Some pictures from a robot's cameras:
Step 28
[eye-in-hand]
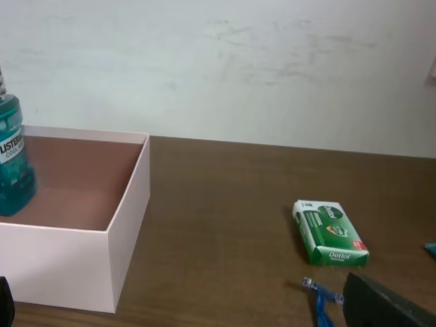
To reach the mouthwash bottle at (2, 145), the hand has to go left.
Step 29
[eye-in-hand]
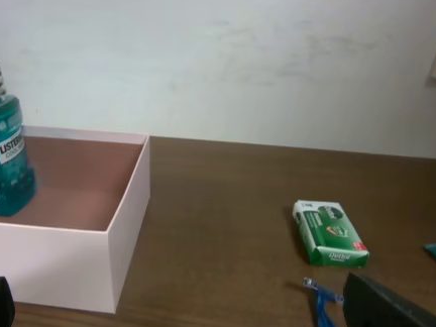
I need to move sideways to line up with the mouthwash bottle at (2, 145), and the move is 18 cm to the left.
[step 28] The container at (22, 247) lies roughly 20 cm from the fingertips.
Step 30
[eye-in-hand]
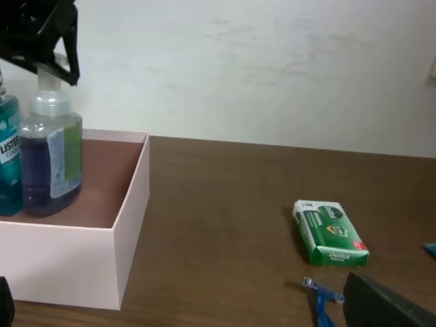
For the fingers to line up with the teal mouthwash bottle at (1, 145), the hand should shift 18 cm to the left.
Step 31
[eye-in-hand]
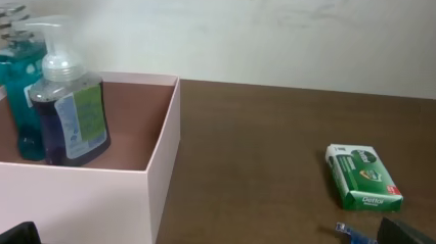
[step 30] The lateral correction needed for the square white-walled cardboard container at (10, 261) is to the left.
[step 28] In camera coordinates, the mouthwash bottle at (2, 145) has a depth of 35 cm.
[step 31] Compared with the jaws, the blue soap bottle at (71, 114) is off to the left.
